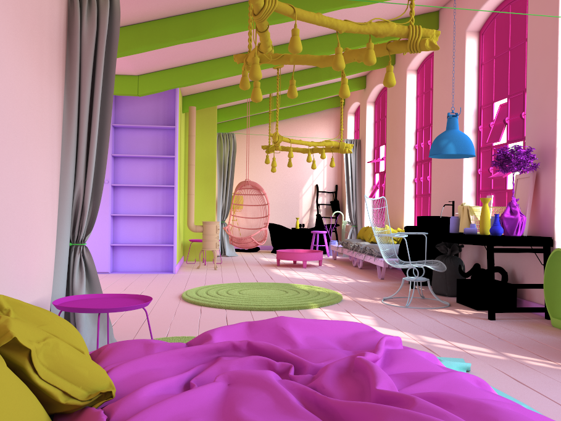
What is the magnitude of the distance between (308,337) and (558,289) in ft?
11.5

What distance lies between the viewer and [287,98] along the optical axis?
1219 centimetres

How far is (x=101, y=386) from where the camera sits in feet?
6.31

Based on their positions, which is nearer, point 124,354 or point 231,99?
point 124,354

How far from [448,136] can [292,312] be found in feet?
8.74

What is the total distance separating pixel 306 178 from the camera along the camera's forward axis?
14467 millimetres

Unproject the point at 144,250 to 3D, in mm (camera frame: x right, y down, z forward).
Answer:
(-2211, 646, 8870)

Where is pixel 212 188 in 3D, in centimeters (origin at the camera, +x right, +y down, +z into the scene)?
(-136, -44, 1094)

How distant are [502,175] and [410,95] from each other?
12.1 ft

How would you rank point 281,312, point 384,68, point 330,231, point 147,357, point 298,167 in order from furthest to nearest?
point 298,167, point 330,231, point 384,68, point 281,312, point 147,357

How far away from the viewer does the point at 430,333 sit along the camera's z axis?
468 cm

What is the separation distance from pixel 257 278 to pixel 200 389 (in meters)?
6.50

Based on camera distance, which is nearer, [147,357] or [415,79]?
[147,357]

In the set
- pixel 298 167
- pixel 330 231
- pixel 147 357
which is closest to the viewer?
pixel 147 357

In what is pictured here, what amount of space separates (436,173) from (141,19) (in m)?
4.86

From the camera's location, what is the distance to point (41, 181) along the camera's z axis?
11.8ft

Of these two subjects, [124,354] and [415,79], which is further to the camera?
[415,79]

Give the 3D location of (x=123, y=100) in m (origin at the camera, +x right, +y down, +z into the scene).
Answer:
(-2.52, -1.76, 8.83)

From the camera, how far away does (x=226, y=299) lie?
603 cm

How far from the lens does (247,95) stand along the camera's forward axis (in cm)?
1006

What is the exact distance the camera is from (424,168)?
9.43m

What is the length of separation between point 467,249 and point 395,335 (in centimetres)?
315

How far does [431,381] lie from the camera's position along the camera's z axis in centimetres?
200
